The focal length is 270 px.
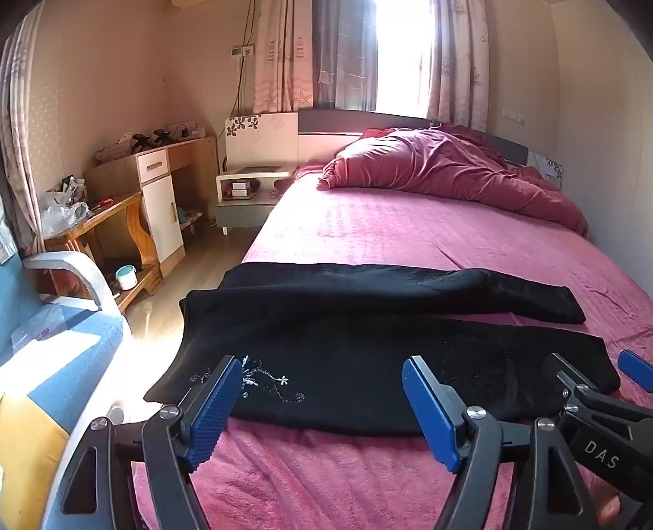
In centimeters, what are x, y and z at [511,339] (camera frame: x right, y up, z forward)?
(30.3, -11.4, 34.4)

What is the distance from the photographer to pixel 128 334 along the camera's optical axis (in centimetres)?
59.0

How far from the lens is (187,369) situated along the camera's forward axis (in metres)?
0.321

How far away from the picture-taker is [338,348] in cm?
35.4

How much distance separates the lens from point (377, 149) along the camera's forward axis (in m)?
1.151

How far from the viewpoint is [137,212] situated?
1.056 m

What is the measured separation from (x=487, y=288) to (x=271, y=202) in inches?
58.86

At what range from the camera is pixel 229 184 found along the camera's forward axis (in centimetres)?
172.7

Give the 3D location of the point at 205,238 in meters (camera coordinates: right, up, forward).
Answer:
(-0.894, 0.212, 1.816)

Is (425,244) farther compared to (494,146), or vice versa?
(494,146)

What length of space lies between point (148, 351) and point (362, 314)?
95.2 centimetres

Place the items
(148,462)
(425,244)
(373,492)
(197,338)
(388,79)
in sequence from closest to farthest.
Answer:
(148,462) → (373,492) → (197,338) → (425,244) → (388,79)

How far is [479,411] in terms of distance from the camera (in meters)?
0.067

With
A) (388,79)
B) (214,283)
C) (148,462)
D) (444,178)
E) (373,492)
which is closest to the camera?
(148,462)

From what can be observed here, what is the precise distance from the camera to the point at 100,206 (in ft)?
2.782

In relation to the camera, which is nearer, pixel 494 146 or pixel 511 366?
pixel 511 366

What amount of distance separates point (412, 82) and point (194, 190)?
76.85 inches

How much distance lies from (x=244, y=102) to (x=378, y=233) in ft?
5.681

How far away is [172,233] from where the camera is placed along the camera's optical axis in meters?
1.407

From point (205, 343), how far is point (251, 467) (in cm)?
20.8

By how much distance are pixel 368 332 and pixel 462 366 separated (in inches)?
5.91

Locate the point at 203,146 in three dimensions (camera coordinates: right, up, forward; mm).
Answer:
(-991, 986, 1852)

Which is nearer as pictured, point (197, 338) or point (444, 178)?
point (197, 338)
